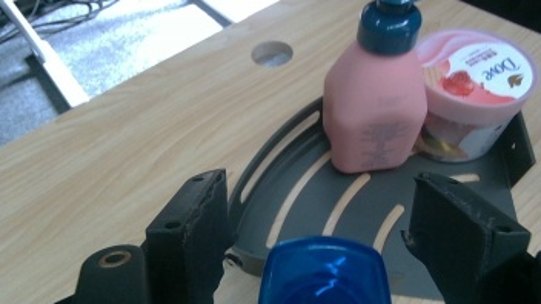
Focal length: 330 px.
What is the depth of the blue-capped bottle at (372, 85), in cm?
23.2
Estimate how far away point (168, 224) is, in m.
0.07
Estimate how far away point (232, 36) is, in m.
0.42
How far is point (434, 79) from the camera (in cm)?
25.7
